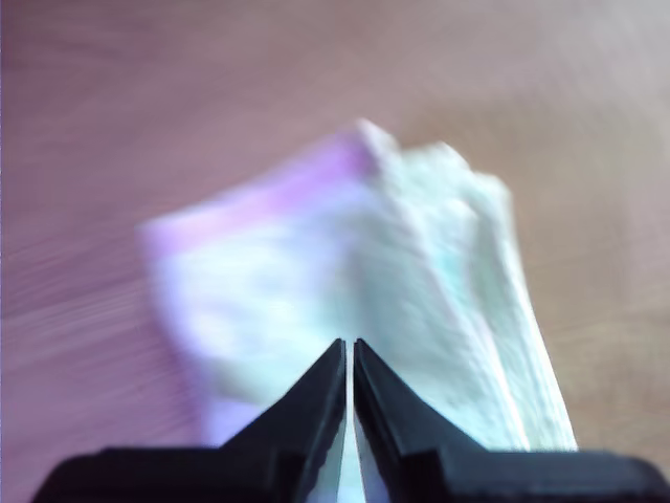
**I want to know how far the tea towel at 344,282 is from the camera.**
Roughly 7.4 inches.

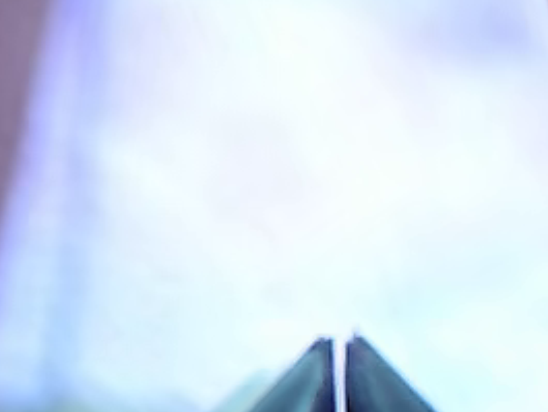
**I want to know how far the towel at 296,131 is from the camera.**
Roughly 9.1 inches.

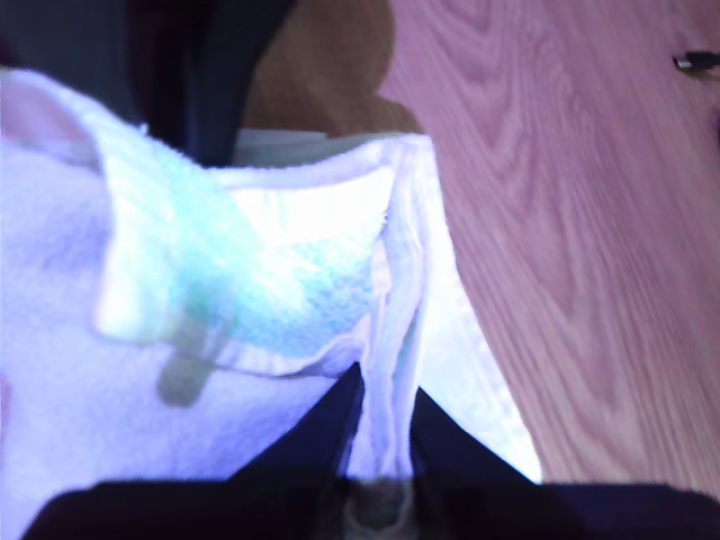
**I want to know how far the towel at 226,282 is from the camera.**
Roughly 4.7 inches.

